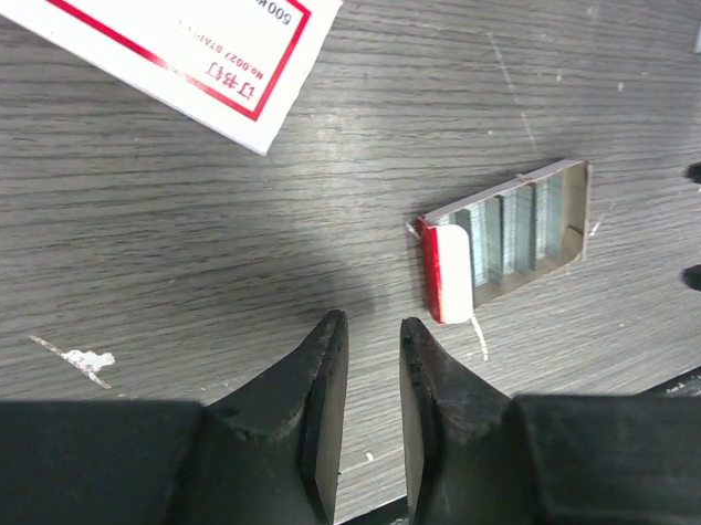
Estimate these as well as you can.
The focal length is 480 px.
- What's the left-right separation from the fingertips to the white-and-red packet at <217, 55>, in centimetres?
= 3.0 to the left
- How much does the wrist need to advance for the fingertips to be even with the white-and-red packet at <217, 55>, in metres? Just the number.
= 0.013
